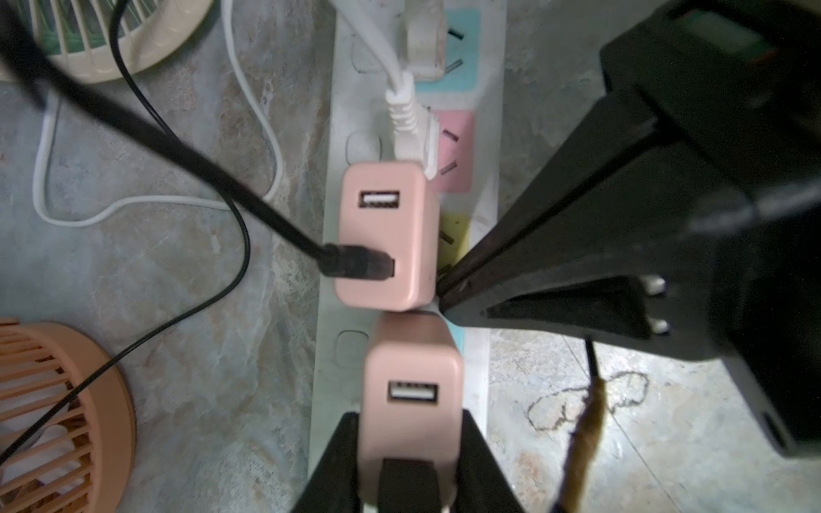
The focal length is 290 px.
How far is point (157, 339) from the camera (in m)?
0.17
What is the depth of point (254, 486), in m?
0.16
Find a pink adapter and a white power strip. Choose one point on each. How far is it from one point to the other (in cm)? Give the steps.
Pink adapter: at (389, 204), depth ≈ 8.7 cm
White power strip: at (466, 97), depth ≈ 13.2 cm
Offset across the image ≈ 6.3 cm
Depth offset = 13.2 − 8.7 = 4.5 cm
Total distance = √(offset across the image² + depth offset²) = √(6.3² + 4.5²) = 7.7 cm
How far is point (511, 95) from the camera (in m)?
0.15
